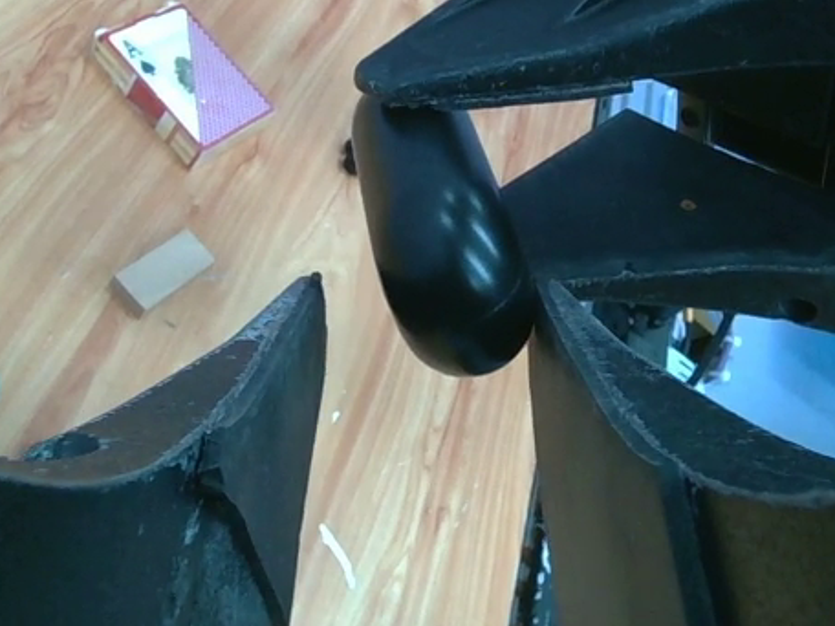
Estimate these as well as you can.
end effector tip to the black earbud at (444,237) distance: 0.029 m.
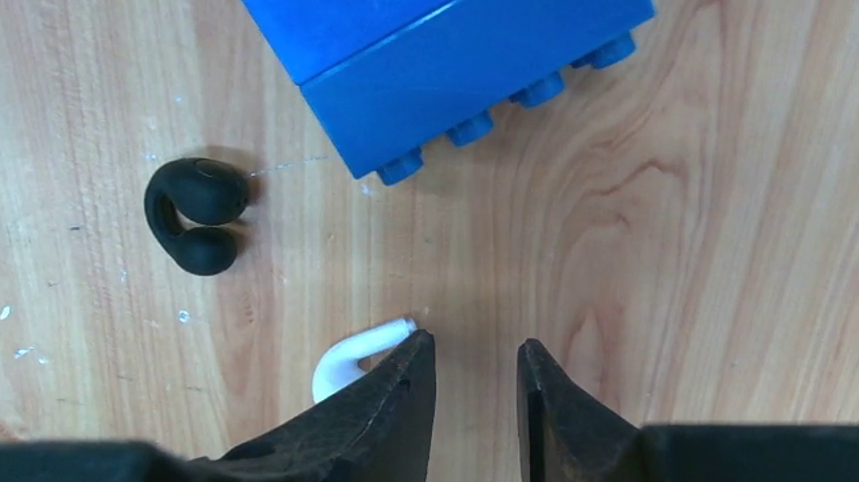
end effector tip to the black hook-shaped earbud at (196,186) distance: 0.075 m.
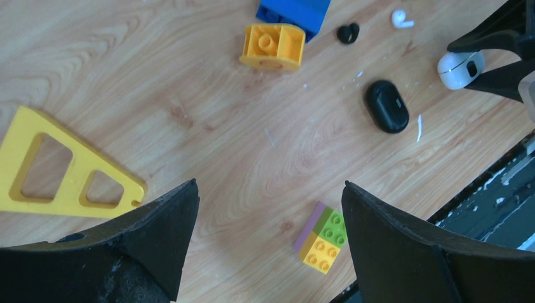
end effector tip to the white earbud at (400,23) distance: 0.289 m.
